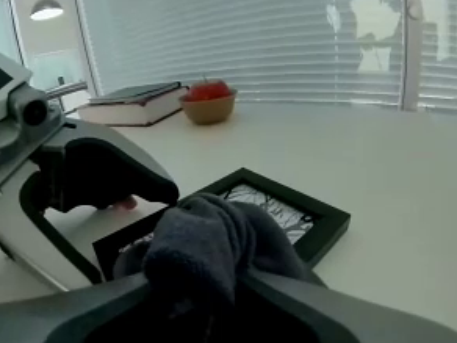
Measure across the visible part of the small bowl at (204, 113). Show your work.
Real size ~ 8.7 cm
Opposite edges: (185, 112), (233, 106)
Size in the image = sqrt((233 - 185)**2 + (112 - 106)**2) = 48 px
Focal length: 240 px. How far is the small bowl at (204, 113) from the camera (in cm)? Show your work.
Distance = focal length * real size / size in the image = 240 * 8.7 / 48 = 43.5 cm
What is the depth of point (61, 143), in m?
0.161
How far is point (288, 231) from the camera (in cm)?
15.4
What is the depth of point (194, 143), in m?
0.362
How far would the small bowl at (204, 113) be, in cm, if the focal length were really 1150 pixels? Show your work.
Distance = focal length * real size / size in the image = 1150 * 8.7 / 48 = 208.4 cm
